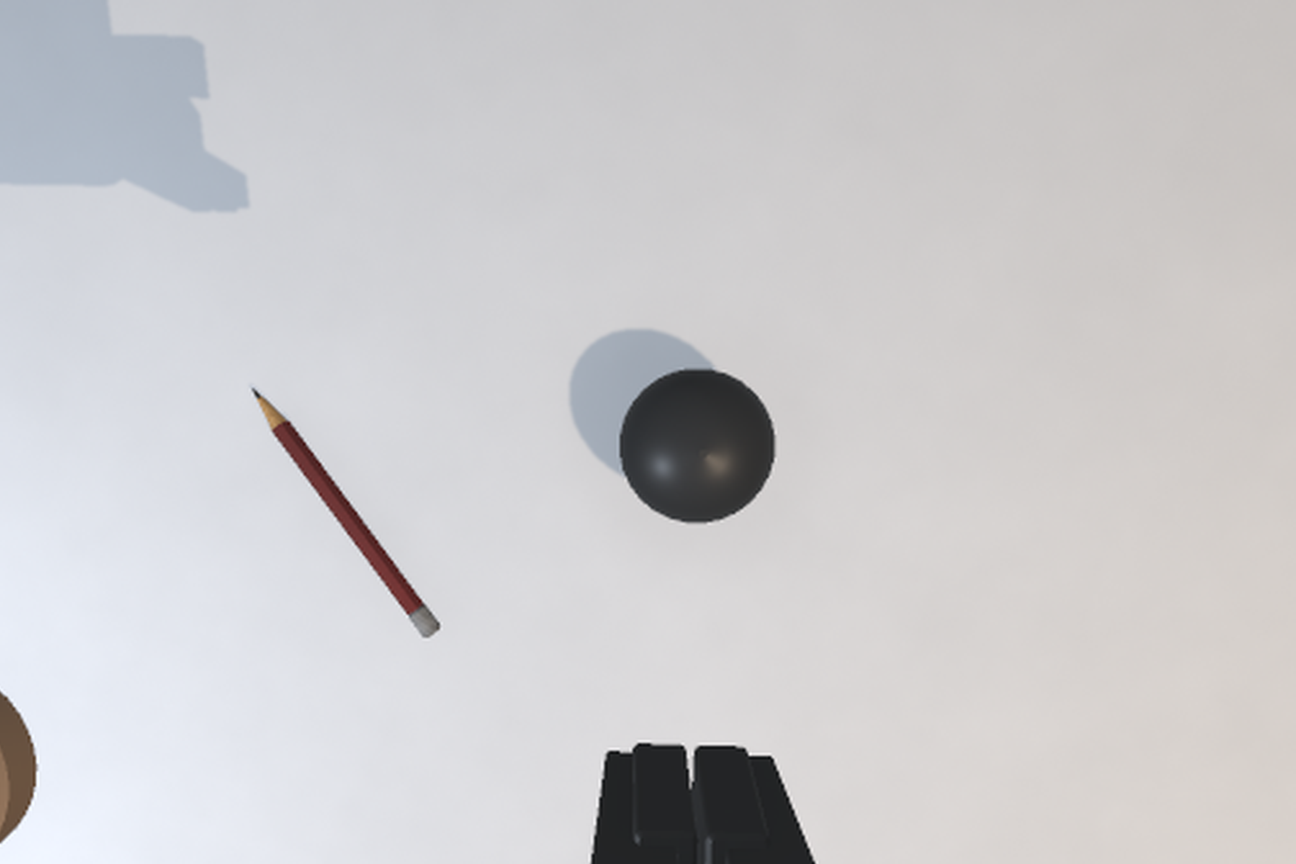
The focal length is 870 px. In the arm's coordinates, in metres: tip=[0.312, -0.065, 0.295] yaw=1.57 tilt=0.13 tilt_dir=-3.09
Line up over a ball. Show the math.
Ball: at (698, 446)
Where the gripper would land: (644, 496)
Gap right in the picture ≈ 0.016 m
Gap up in the picture ≈ 0.026 m
Picture right, in the arm's axes = (cos(yaw), sin(yaw)) = (cos(1.57), sin(1.57)) = (0.001, 1.000)
Picture up, in the arm's axes = (-sin(yaw), cos(yaw)) = (-1.000, 0.001)
Move = gap right * picture right + gap up * picture up = 0.016 * (0.001, 1.000) + 0.026 * (-1.000, 0.001) = (-0.026, 0.016) m
Goal = tip + move = (0.312, -0.065) + (-0.026, 0.016) = (0.286, -0.049) m
Length of the move = sqrt((-0.026)^2 + 0.016^2) = 0.031 m
Lined up to begin with (within 0.02 m)? 0.031 >= 0.02, so no
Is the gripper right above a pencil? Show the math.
Pencil: at (348, 520)
Where the gripper would land: (644, 496)
Gap right in the picture ≈ -0.118 m
Gap up in the picture ≈ -0.012 m
Picture right, in the arm's axes = (cos(yaw), sin(yaw)) = (cos(1.57), sin(1.57)) = (0.001, 1.000)
Picture up, in the arm's axes = (-sin(yaw), cos(yaw)) = (-1.000, 0.001)
Move = gap right * picture right + gap up * picture up = -0.118 * (0.001, 1.000) + (-0.012) * (-1.000, 0.001) = (0.012, -0.118) m
Goal = tip + move = (0.312, -0.065) + (0.012, -0.118) = (0.324, -0.183) m
Length of the move = sqrt(0.012^2 + (-0.118)^2) = 0.119 m
Lined up (within 0.02 m)? 0.119 >= 0.02, so no
